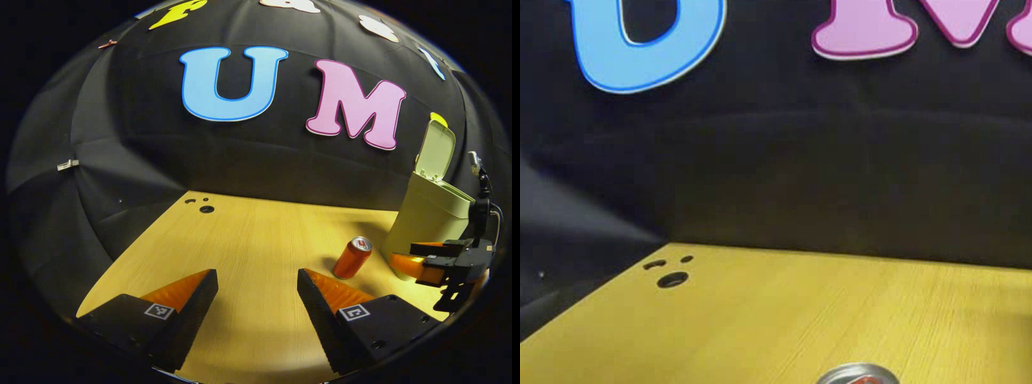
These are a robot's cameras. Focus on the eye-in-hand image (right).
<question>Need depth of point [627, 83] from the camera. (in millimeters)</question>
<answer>559 mm</answer>
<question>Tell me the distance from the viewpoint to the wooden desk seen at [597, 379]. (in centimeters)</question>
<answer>43.1 cm</answer>
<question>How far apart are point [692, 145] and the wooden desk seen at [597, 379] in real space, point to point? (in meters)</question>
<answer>0.389 m</answer>
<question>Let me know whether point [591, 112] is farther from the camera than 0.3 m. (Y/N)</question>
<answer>Y</answer>
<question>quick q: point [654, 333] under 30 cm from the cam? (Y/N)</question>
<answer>N</answer>
